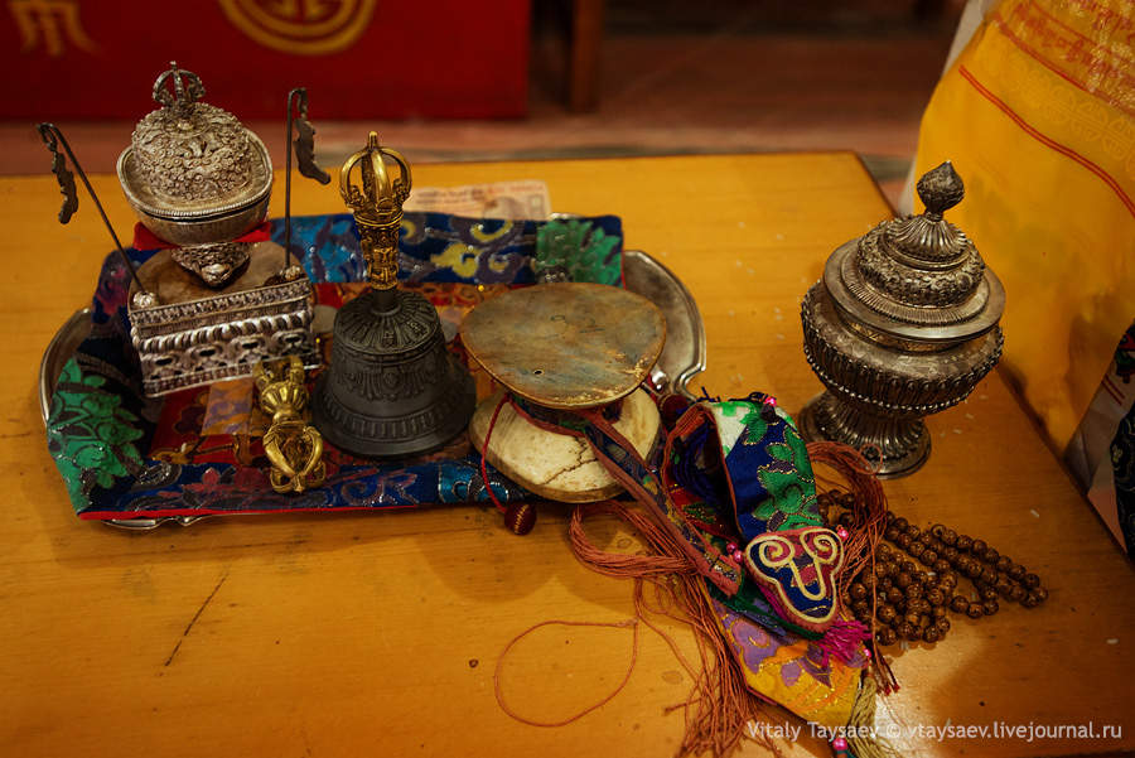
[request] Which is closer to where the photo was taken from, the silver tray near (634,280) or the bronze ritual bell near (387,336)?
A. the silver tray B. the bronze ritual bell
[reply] B.
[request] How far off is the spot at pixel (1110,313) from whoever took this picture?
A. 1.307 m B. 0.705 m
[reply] B.
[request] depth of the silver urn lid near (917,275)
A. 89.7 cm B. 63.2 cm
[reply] B.
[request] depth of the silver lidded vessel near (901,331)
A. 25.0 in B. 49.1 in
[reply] A.
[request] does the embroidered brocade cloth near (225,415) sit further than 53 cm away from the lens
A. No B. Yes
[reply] B.
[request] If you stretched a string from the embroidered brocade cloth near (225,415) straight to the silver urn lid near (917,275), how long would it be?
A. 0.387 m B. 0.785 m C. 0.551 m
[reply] A.
